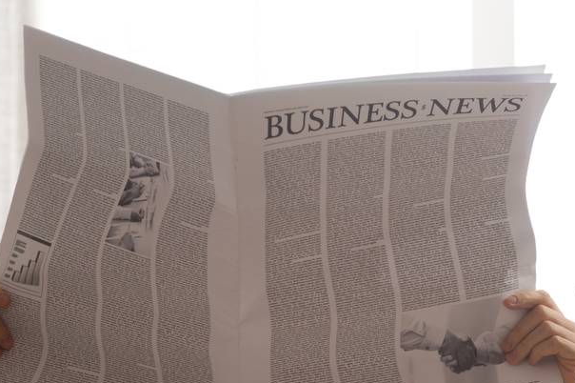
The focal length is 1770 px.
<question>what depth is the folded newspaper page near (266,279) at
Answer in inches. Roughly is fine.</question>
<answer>Somewhere near 71 in.</answer>
